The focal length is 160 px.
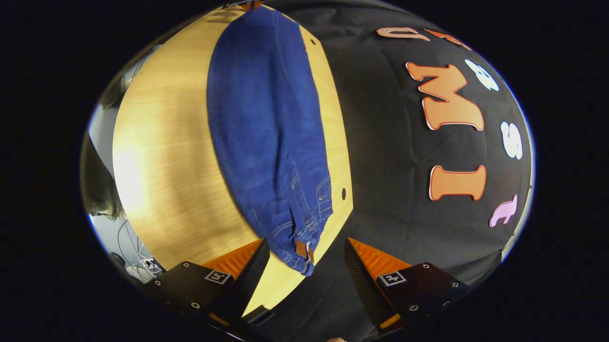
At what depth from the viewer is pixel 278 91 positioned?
241 millimetres

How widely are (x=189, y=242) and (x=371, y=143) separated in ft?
2.28

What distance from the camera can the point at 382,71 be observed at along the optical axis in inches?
18.08

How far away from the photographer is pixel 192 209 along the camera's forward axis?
0.441 ft

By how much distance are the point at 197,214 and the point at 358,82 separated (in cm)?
77.1

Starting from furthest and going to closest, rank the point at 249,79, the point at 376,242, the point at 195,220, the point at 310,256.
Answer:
the point at 376,242 → the point at 310,256 → the point at 249,79 → the point at 195,220

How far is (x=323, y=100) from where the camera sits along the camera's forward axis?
47.2cm

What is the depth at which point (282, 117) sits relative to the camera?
249 millimetres

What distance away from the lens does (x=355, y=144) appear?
65.8cm

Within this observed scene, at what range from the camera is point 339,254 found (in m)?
0.67

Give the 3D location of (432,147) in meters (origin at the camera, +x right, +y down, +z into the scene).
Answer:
(0.515, -0.125, 0.448)

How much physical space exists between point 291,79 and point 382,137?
470mm

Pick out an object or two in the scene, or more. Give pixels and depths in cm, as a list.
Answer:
- waist (299, 237): 28.1 cm

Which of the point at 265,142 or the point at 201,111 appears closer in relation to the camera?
the point at 201,111

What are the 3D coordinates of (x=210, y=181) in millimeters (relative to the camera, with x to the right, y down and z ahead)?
(-115, 9, 159)

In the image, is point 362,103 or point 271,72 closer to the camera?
point 271,72

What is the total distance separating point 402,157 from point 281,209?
55.6cm

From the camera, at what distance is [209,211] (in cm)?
15.3
